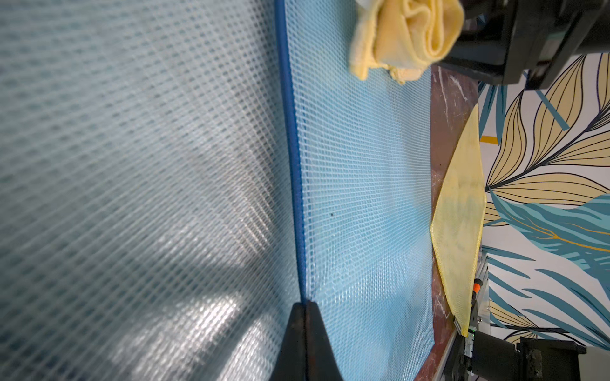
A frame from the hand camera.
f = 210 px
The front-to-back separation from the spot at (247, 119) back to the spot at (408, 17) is 2.2 centimeters.
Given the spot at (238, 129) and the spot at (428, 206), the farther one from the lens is the spot at (428, 206).
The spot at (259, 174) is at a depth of 9.5 centimeters.
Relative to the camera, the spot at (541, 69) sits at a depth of 12.0 centimeters.
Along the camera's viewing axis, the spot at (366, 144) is 14.4 centimeters out.
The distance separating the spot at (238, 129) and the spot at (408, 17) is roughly 10.6 centimeters.
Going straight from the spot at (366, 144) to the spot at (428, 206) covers 16.4 centimeters.
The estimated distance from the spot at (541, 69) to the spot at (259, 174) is 16.6 centimeters.
